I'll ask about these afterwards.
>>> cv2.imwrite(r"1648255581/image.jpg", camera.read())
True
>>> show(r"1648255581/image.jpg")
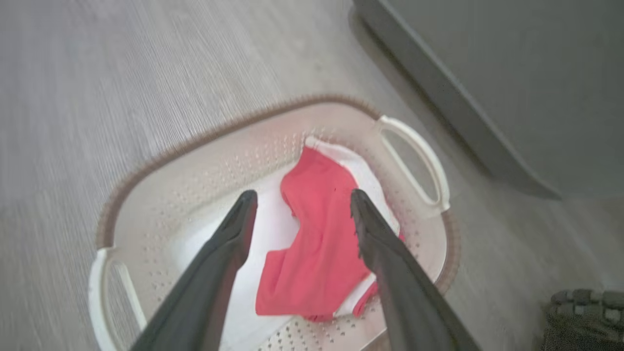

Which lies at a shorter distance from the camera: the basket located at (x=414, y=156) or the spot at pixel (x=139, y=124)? basket located at (x=414, y=156)
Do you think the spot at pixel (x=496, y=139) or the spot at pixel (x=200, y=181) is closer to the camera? spot at pixel (x=200, y=181)
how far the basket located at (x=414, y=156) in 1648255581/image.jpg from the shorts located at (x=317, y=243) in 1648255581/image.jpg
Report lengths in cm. 13.9
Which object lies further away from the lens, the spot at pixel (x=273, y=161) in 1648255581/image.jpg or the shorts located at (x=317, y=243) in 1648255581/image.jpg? spot at pixel (x=273, y=161) in 1648255581/image.jpg
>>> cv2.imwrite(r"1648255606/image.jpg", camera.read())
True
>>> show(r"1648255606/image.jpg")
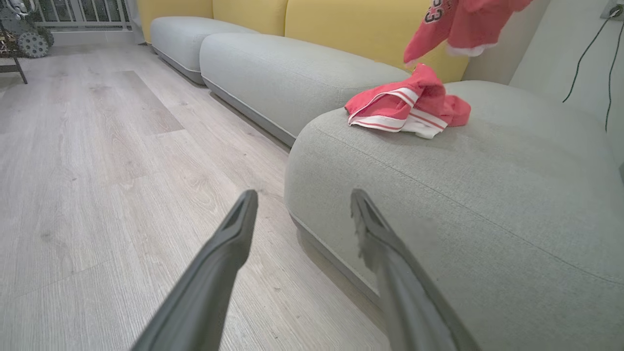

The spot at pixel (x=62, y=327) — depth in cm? 42.1
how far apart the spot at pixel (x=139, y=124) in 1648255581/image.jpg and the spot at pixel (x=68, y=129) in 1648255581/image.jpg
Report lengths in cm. 11.5
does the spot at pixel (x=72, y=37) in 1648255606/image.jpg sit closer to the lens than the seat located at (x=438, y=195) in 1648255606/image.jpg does no
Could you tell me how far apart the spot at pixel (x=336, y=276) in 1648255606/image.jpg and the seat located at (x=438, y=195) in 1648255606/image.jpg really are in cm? 35.7
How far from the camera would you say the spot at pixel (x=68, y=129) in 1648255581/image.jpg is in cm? 38.2
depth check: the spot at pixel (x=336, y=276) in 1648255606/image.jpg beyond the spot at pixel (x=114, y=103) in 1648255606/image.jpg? no
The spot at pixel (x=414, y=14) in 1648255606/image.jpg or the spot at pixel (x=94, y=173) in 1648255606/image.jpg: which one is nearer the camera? spot at pixel (x=94, y=173) in 1648255606/image.jpg
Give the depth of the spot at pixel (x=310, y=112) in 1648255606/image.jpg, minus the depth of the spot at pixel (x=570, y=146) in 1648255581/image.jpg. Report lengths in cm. 54.6
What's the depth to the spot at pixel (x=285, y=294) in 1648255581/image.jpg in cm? 21.2
